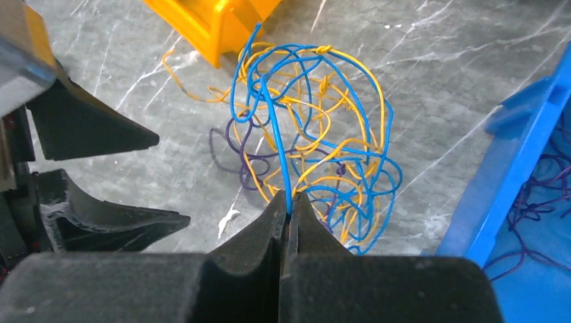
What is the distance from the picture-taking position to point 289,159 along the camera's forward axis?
1.083 ft

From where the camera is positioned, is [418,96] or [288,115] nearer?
[418,96]

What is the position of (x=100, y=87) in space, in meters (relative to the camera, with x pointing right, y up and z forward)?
(-0.215, 0.086, 0.395)

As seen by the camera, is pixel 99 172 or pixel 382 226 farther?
pixel 99 172

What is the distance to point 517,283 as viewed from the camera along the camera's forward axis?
26.9 centimetres

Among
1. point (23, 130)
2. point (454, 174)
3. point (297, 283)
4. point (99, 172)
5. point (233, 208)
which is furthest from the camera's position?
point (99, 172)

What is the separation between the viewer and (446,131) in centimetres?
29.2

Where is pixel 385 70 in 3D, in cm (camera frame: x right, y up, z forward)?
(9.6, 8.7, 30.9)

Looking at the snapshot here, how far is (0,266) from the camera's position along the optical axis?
0.591ft

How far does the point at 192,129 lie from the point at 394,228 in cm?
23.0

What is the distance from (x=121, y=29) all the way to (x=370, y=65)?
0.955 ft

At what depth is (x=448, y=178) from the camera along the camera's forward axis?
0.949ft

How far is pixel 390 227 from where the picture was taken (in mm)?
301

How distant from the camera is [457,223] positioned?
0.260 m

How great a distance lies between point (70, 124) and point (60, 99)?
22 millimetres

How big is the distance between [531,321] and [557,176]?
12.4 centimetres

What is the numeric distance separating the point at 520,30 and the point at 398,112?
0.128 metres

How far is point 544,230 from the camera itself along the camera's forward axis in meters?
0.265

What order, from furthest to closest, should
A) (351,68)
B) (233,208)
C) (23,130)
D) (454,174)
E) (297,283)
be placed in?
(233,208)
(351,68)
(454,174)
(23,130)
(297,283)

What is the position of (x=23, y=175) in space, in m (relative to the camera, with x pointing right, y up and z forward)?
(-0.137, -0.007, 0.180)

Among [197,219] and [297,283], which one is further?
[197,219]

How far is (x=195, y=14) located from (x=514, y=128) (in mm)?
326

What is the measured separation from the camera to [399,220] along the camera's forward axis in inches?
11.78
